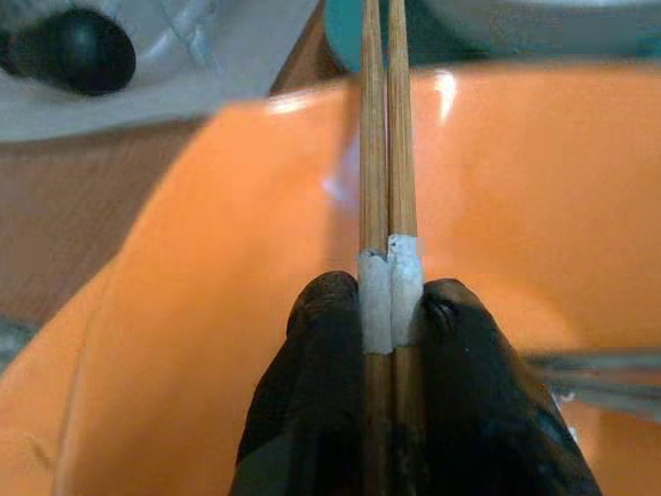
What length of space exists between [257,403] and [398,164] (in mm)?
67

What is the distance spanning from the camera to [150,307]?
0.424 ft

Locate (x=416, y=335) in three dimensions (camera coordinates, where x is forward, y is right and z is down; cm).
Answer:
(8.4, 1.6, 1.6)

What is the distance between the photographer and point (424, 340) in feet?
0.26

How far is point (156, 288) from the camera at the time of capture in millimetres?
133

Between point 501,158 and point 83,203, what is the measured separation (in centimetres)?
22.0

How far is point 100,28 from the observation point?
0.820 feet

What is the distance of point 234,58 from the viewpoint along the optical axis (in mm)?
294

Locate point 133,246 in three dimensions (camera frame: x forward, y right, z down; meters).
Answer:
(0.134, -0.056, 0.000)

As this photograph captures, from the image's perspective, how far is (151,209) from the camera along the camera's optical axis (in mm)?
142

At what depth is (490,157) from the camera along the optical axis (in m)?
0.16

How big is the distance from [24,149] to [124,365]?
0.768 feet

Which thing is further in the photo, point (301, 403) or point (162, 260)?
point (162, 260)

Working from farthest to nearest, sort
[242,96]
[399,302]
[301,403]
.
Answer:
1. [242,96]
2. [399,302]
3. [301,403]

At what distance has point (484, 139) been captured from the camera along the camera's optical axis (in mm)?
160

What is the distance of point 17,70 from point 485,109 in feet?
0.85

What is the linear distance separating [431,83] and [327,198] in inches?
2.12

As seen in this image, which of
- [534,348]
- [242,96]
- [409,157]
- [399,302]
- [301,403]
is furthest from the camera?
[242,96]

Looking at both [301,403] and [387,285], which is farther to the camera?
[387,285]

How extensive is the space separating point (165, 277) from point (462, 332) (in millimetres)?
94

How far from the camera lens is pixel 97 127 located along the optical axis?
27.3cm

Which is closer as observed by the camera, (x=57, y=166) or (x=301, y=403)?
(x=301, y=403)

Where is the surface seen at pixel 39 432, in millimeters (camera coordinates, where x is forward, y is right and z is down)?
(154, -95, 60)
